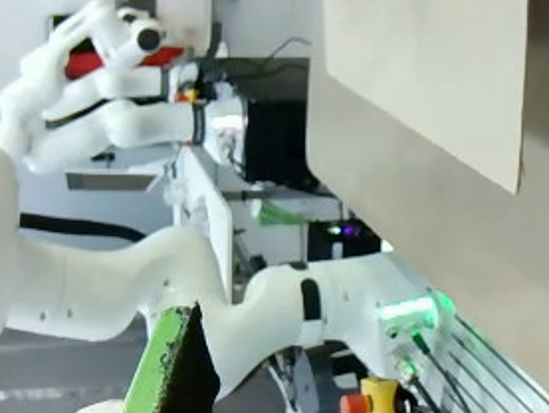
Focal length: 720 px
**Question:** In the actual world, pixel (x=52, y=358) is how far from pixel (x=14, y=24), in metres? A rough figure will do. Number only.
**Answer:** 2.3

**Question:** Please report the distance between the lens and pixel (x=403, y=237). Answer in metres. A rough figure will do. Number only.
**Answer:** 0.8

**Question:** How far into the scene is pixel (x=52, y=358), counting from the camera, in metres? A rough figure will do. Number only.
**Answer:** 4.3

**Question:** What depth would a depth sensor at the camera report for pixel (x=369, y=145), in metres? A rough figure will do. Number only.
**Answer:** 0.8

